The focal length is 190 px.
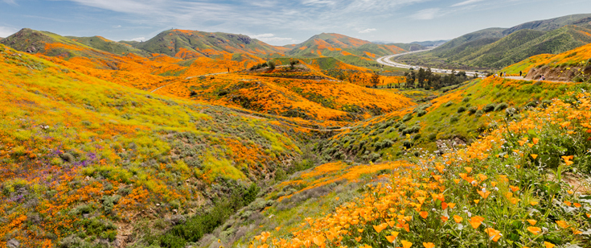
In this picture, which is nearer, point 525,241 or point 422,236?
point 525,241

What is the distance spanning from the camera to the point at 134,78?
217 feet

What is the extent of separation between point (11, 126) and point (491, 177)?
23.7m

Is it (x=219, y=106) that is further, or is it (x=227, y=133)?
(x=219, y=106)

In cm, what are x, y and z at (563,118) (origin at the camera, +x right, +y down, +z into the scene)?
(604, -12, 438)

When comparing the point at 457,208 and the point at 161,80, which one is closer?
the point at 457,208

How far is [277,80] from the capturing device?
71.3 meters

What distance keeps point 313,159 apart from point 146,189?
20.0m

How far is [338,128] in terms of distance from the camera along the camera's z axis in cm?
4122

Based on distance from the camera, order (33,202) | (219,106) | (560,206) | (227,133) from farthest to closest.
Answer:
(219,106)
(227,133)
(33,202)
(560,206)

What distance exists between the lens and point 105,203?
36.4 feet

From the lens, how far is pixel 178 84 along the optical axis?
213ft

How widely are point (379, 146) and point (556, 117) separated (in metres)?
17.7

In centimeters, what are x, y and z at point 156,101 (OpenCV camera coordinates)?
(-2113, -336, 2953)

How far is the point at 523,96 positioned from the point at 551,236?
1916 centimetres

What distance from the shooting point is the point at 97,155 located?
44.3ft

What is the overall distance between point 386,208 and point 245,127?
28.4 meters

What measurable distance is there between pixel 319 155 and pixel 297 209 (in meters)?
20.0

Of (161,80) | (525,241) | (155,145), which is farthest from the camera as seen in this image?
(161,80)

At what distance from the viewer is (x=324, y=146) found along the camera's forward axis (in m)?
31.8

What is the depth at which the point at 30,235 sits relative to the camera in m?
8.70

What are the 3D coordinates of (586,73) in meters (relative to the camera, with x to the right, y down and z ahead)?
(17.43, -3.01, 11.64)

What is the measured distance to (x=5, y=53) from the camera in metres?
25.5
